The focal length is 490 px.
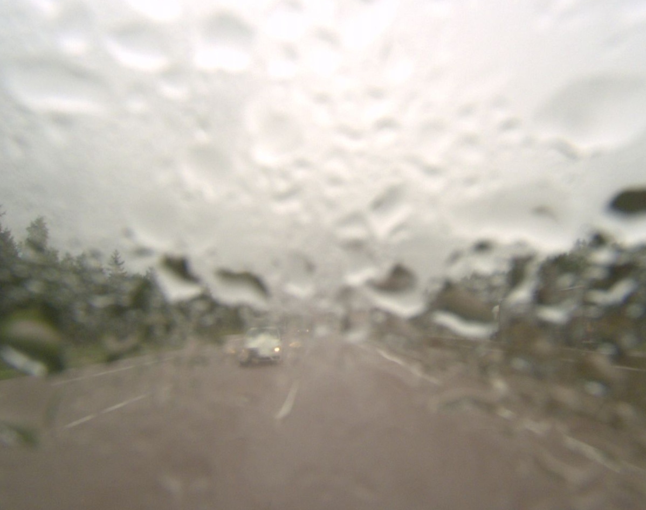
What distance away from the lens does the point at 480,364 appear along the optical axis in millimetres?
12340

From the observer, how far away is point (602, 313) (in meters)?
27.7

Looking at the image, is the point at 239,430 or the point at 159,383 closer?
the point at 239,430

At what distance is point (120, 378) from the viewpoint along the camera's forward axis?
1641 centimetres

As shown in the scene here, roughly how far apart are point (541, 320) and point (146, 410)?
32.0m

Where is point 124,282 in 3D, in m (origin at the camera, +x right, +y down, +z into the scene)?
(-25.90, 3.86, 63.55)

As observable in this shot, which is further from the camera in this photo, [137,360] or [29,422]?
[137,360]

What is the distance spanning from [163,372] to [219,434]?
38.4ft

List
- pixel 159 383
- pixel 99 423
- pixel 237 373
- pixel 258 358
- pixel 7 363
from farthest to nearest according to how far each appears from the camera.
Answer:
pixel 7 363 > pixel 258 358 > pixel 237 373 > pixel 159 383 > pixel 99 423

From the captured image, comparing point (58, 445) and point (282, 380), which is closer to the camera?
point (58, 445)

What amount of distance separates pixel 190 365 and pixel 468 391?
46.6ft

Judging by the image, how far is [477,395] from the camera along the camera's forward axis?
1043 centimetres

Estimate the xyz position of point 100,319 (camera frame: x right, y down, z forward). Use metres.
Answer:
(-25.61, 7.53, 55.50)

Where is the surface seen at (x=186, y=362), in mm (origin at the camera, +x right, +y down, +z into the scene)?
(-6722, 5304, 23417)

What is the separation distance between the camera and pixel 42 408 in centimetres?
1044

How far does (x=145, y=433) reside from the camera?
766 centimetres

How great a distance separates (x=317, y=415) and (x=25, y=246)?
157ft

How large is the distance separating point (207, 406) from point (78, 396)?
4553 mm

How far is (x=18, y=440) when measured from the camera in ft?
24.1

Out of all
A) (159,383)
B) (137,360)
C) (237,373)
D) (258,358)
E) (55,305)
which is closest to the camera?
(159,383)

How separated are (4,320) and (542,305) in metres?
40.0

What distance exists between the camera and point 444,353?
52.5 ft

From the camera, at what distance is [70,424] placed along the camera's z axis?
844cm
